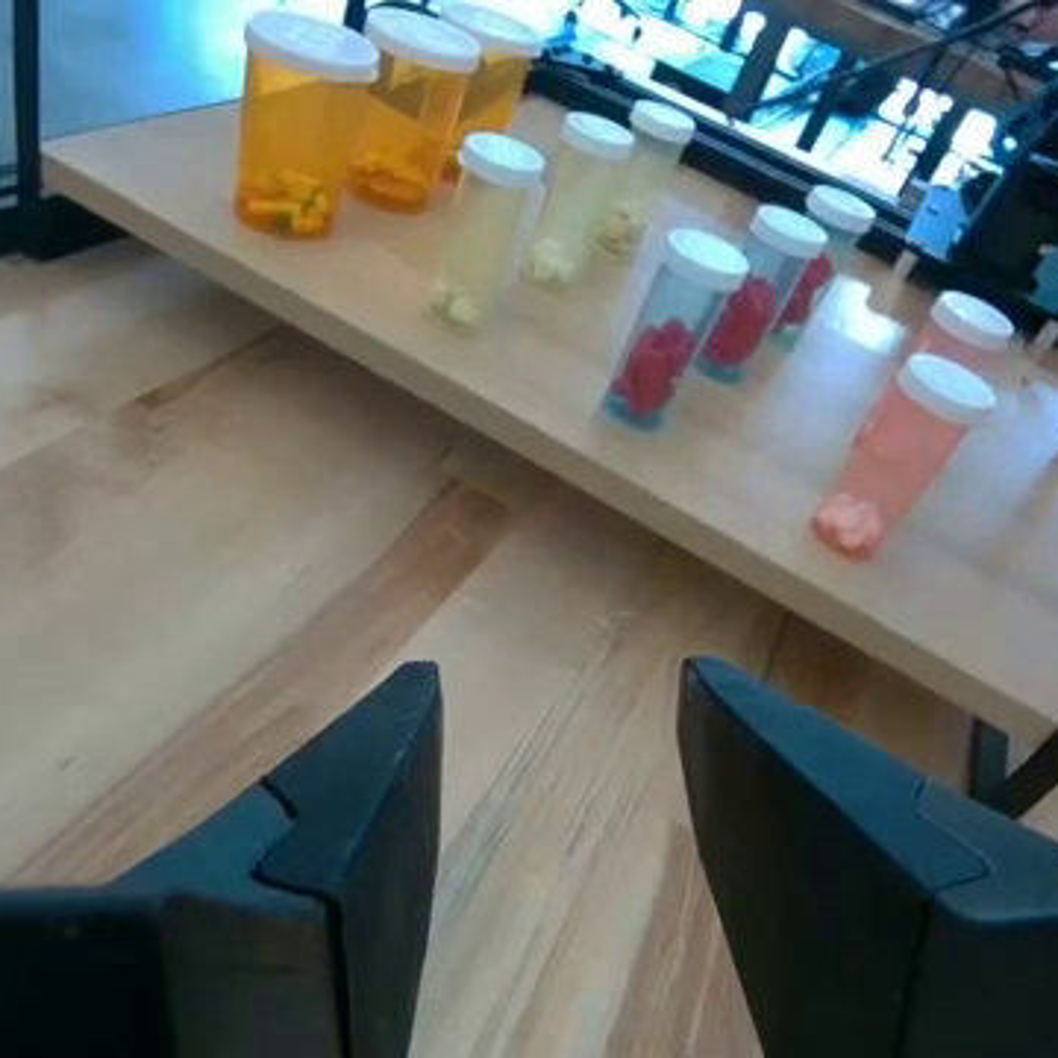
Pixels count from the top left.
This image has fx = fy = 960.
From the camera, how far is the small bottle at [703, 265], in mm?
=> 277 mm
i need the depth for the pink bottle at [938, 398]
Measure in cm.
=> 26.3 cm
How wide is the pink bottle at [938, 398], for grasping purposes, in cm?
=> 2.5 cm
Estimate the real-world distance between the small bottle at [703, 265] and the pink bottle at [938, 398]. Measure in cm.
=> 7.5 cm
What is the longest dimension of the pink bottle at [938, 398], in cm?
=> 6.4 cm
